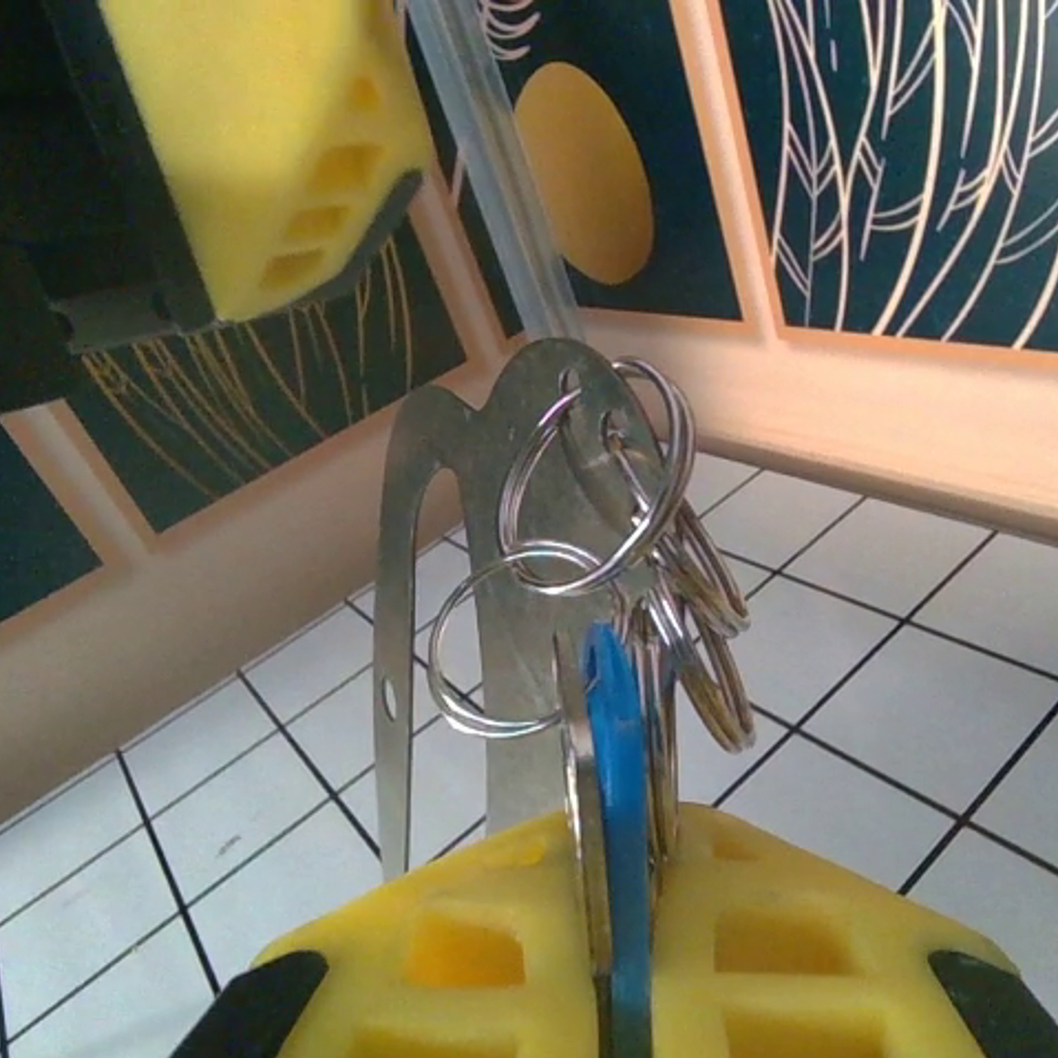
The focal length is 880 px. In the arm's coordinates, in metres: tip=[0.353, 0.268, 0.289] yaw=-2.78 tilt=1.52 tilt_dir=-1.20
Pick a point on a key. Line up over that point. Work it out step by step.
Key: at (610, 862)
Spot straight below the gripper: below the picture
Offset right in the picture: about 0.005 m
Offset up in the picture: about -0.020 m (measured in the arm's xy plane; from this camera angle, the point appears above the landing spot)
Picture right, in the arm's axes = (cos(yaw), sin(yaw)) = (cos(-2.78), sin(-2.78)) = (-0.935, -0.354)
Picture up, in the arm's axes = (-sin(yaw), cos(yaw)) = (0.354, -0.935)
Move = offset right * picture right + offset up * picture up = 0.005 * (-0.935, -0.354) + (-0.020) * (0.354, -0.935) = (-0.012, 0.017) m
Goal = tip + move = (0.353, 0.268) + (-0.012, 0.017) = (0.341, 0.285) m
Distance to move = sqrt((-0.012)^2 + 0.017^2) = 0.021 m
Lined up before moving (within 0.02 m)? 0.021 >= 0.02, so no
